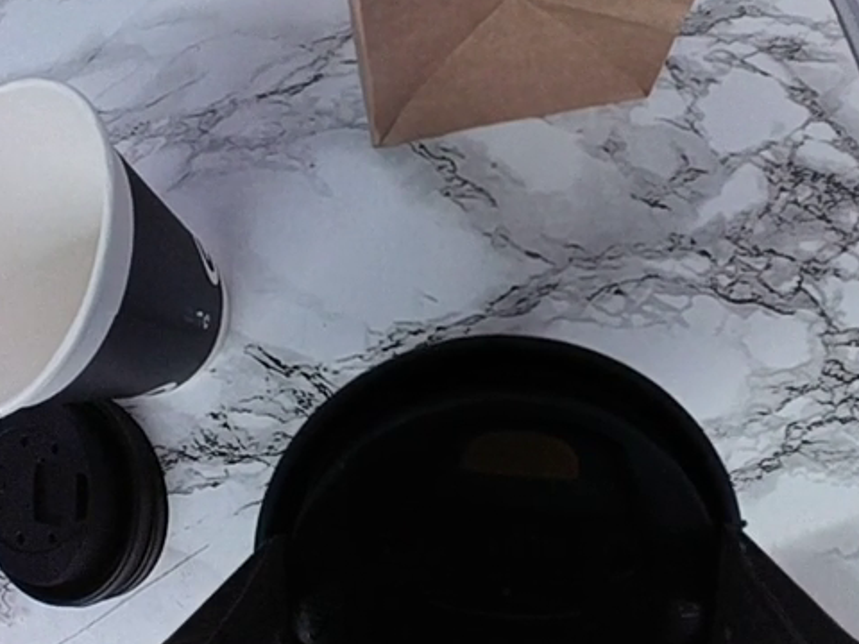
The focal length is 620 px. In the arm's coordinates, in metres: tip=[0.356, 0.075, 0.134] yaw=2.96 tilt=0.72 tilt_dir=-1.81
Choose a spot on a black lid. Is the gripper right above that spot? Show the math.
Black lid: at (70, 503)
Going straight down, the gripper lands at: (502, 574)
Error right in the image ≈ -0.147 m
Error up in the image ≈ -0.011 m (measured in the arm's xy plane; from this camera angle, the point appears above the landing spot)
Image right, in the arm's axes = (cos(yaw), sin(yaw)) = (cos(2.96), sin(2.96)) = (-0.984, 0.181)
Image up, in the arm's axes = (-sin(yaw), cos(yaw)) = (-0.181, -0.984)
Move = error right × image right + error up × image up = -0.147 × (-0.984, 0.181) + (-0.011) × (-0.181, -0.984) = (0.147, -0.016) m
Goal = tip + move = (0.356, 0.075) + (0.147, -0.016) = (0.503, 0.059) m
Length of the move = √(0.147² + (-0.016)²) = 0.148 m
Lined up (within 0.02 m)? 0.148 ≥ 0.02, so no
